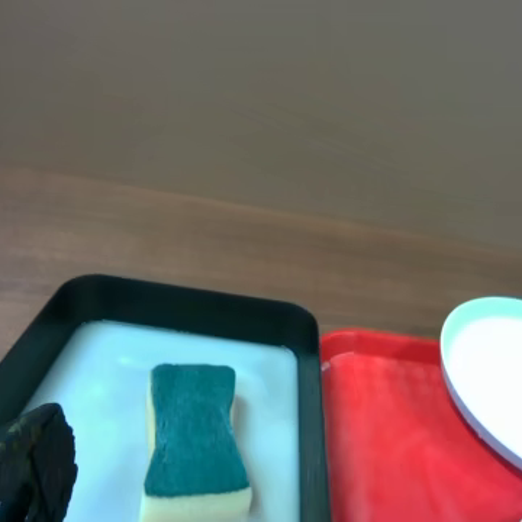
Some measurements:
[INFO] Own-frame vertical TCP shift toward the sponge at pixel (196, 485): down
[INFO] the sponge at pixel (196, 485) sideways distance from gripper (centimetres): left: 5.4
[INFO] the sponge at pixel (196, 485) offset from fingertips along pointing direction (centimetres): 8.8
